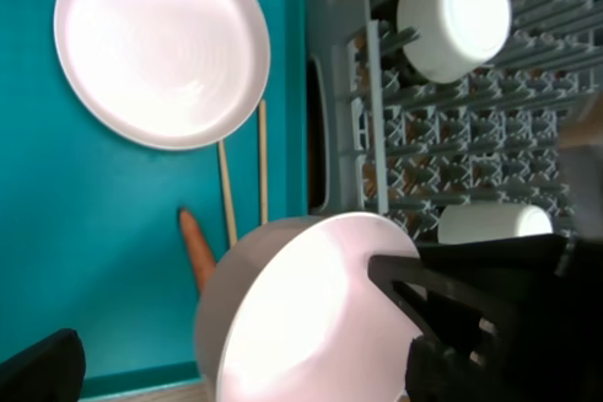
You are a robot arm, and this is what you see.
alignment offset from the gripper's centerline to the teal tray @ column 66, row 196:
Left 15.0 centimetres and down 6.4 centimetres.
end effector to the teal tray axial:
23.2 centimetres.
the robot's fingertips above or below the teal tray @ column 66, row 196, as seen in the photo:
Below.
